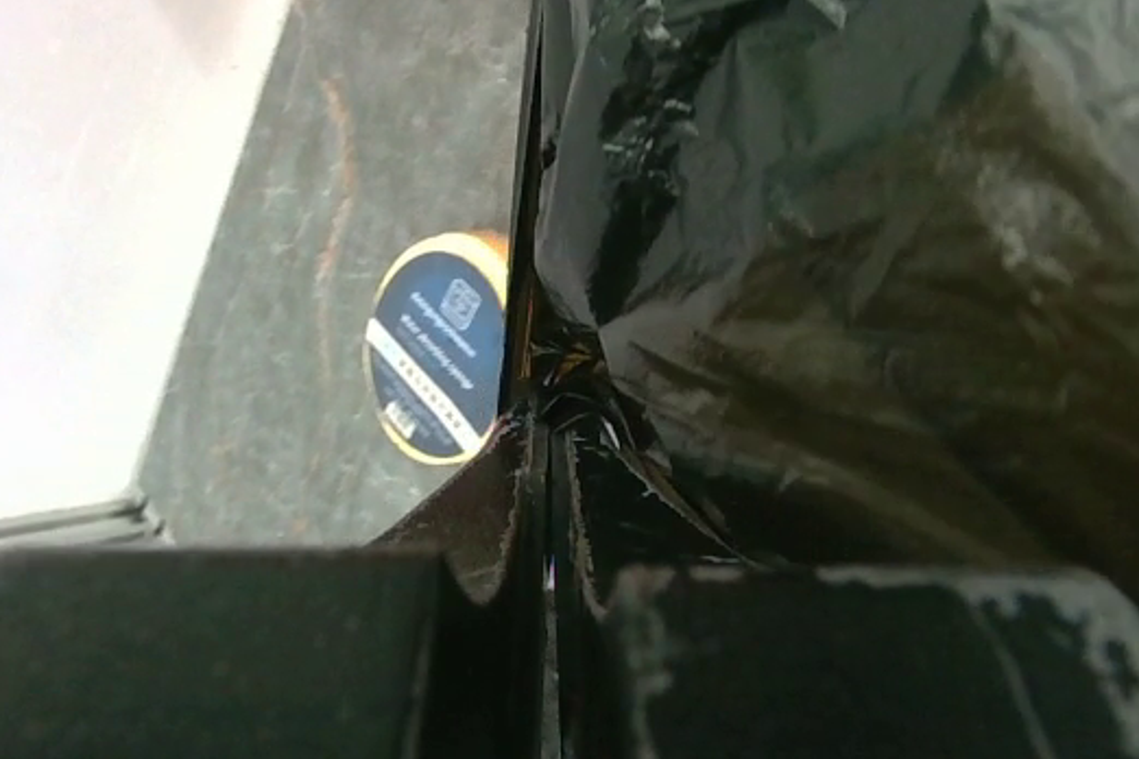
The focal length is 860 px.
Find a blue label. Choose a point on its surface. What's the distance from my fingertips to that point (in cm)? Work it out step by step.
Where the fingertips would meet: pixel (551, 408), depth ≈ 14.9 cm
Blue label: pixel (437, 347), depth ≈ 39.2 cm
Forward = object depth − fingertip depth = 39.2 − 14.9 = 24.3 cm
Right of the fingertips ≈ -5.5 cm
Down from the fingertips ≈ 0.5 cm
Distance = √(forward² + right² + down²) = √(24.3² + (-5.5)² + 0.5²) = 24.9 cm
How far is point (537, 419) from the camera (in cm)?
12.5
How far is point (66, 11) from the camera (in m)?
0.48
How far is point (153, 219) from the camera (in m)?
0.58
